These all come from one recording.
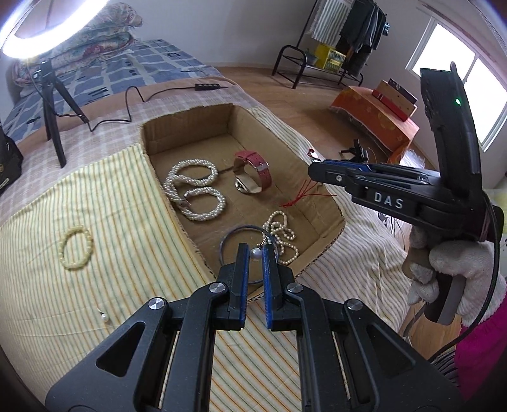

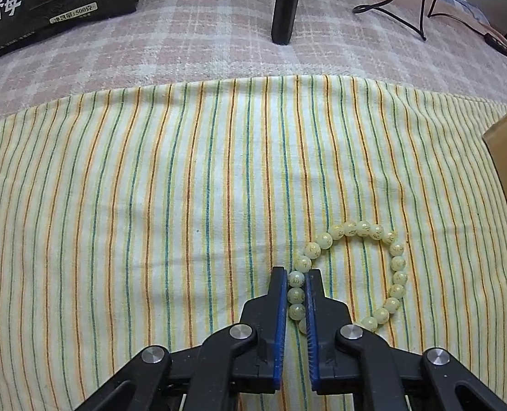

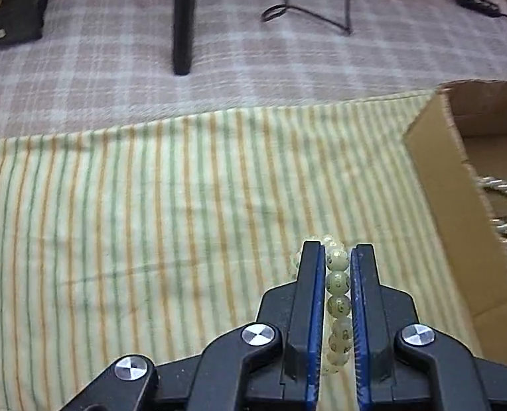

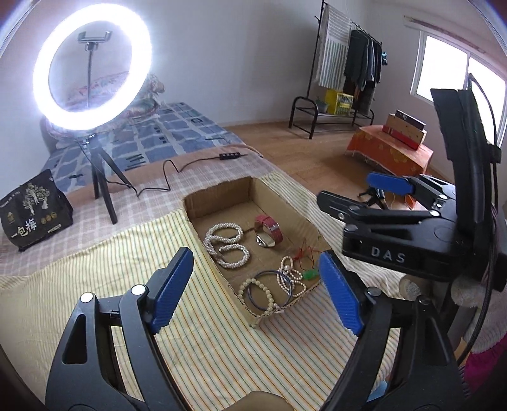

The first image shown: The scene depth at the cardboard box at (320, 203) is 25.0 centimetres.
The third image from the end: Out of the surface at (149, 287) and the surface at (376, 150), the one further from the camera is the surface at (376, 150).
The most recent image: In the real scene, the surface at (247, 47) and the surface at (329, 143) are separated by 123.1 centimetres, point to point.
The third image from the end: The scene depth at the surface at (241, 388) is 6.5 centimetres.
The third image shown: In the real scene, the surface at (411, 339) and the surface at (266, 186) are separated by 19.4 centimetres, point to point.
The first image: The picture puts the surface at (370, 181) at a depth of 9.8 centimetres.
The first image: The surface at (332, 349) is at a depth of 4.5 centimetres.
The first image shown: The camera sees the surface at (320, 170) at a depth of 17.6 centimetres.
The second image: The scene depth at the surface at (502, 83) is 22.3 centimetres.
